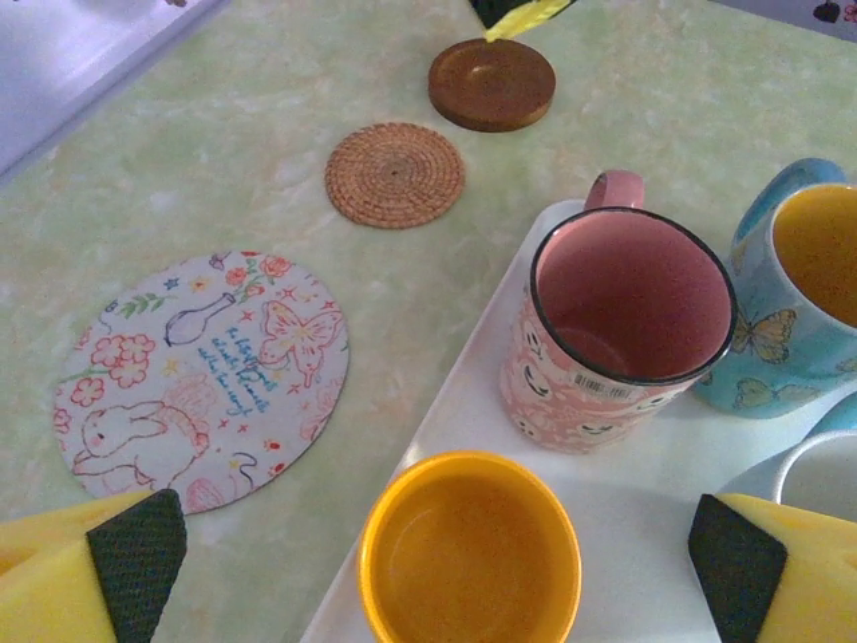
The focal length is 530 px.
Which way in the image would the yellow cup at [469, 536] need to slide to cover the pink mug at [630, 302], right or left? right
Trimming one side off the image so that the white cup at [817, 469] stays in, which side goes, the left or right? left
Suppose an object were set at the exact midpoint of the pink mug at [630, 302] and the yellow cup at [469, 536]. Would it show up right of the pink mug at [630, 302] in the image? no
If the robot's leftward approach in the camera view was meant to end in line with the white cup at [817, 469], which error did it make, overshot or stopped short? overshot
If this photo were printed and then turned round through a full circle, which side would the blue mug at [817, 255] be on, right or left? right
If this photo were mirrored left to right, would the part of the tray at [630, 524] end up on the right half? no
